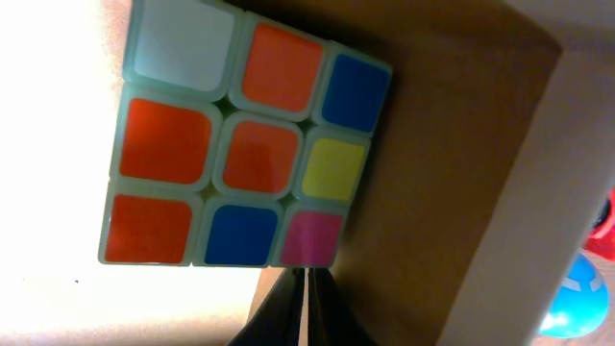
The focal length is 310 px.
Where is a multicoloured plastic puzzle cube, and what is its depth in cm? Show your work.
Location: (235, 176)
Opposite edges: (117, 126), (365, 159)
Apparent size = √((365 - 117)² + (159 - 126)²) = 250 px
Physical size ≈ 5.4 cm
Depth = focal length · physical size / apparent size = 310 · 5.4 / 250 = 6.7 cm
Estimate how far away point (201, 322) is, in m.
0.14
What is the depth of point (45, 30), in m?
0.09
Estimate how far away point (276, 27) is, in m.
0.06
